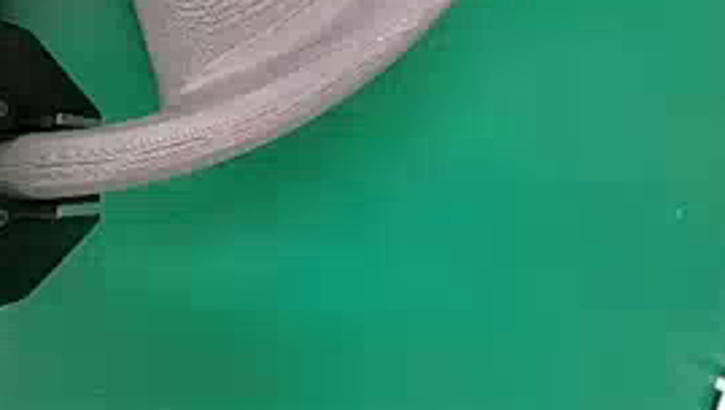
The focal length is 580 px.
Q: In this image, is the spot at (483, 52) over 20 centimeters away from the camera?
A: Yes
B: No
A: A
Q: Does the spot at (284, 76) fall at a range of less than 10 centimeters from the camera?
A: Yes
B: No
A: B
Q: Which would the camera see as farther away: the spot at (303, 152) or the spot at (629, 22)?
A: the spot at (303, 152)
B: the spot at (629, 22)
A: B
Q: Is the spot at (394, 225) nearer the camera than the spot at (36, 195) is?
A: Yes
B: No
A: B
